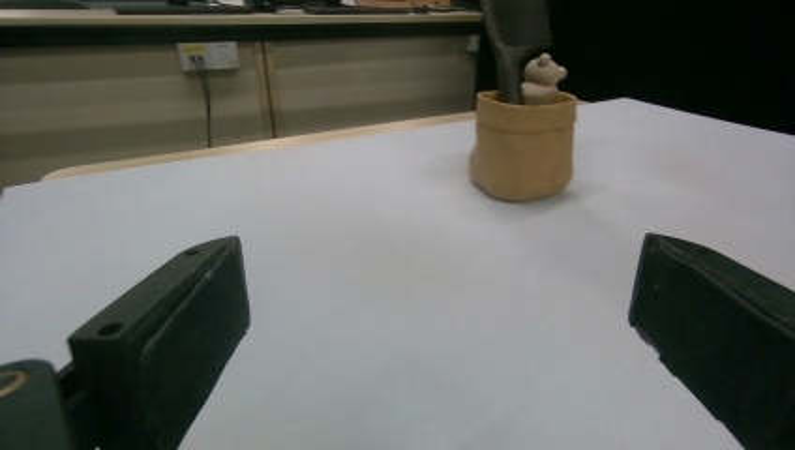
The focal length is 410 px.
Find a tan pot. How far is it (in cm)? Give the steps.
Pixel: (520, 158)
Endpoints: (517, 201), (525, 106)
Span in pixels = √((525 - 517)² + (201 - 106)²) = 95 px
Physical span ≈ 7.4 cm
Distance from the camera = focal length × physical span / span in pixels = 410 × 7.4 / 95 = 31.9 cm
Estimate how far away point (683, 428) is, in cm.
16.2
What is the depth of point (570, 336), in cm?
20.4
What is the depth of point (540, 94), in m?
0.330
